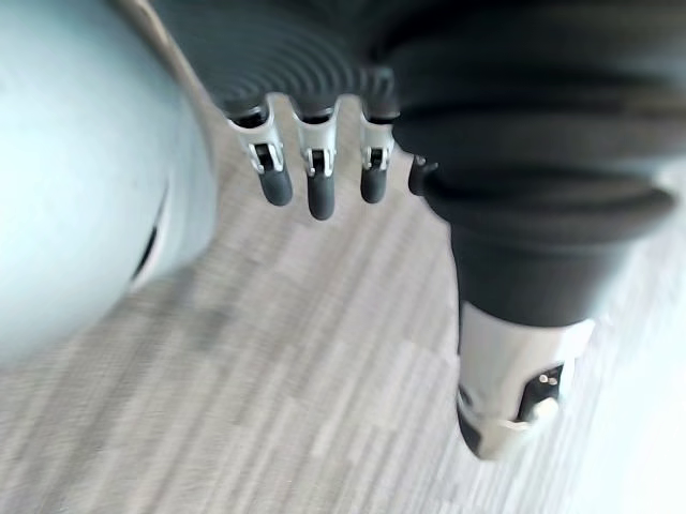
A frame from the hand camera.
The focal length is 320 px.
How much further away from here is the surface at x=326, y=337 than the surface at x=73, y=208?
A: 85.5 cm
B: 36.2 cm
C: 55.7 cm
C
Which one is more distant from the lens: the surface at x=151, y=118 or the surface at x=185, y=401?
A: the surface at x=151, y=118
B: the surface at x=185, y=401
B
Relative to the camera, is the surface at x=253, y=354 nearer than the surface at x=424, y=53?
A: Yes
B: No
B
